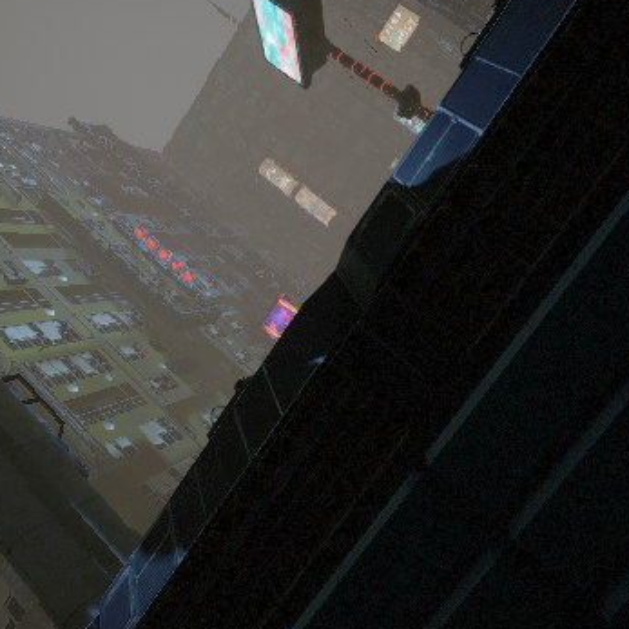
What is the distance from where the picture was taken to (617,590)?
195 inches

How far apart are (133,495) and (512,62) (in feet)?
95.6

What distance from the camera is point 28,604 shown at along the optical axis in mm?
24278

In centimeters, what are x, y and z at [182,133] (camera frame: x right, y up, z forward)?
(-1695, 2381, 7569)

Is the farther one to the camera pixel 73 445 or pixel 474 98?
pixel 73 445

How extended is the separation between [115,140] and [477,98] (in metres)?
66.5

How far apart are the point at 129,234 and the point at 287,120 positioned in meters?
25.9

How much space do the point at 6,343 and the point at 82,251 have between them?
1362cm

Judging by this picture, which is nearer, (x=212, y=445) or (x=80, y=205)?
(x=212, y=445)

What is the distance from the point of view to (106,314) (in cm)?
4145

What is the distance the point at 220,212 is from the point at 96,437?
40.6m

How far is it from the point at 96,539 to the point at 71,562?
0.82 meters

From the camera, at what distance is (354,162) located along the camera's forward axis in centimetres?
6611

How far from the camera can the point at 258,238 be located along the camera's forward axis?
72.5 m

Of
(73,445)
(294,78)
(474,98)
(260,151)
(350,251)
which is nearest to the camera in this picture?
(474,98)

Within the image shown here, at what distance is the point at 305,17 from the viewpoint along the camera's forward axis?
16762mm

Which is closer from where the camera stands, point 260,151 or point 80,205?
point 80,205

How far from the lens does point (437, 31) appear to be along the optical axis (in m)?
41.4

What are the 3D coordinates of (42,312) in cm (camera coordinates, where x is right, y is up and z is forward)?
(-1606, 43, 3775)

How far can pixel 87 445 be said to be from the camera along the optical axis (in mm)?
30722

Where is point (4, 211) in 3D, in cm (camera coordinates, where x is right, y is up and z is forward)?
(-2234, 790, 4521)

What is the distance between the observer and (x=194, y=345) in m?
44.2

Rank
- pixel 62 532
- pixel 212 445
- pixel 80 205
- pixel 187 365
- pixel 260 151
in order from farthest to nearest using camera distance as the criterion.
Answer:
1. pixel 260 151
2. pixel 80 205
3. pixel 187 365
4. pixel 62 532
5. pixel 212 445
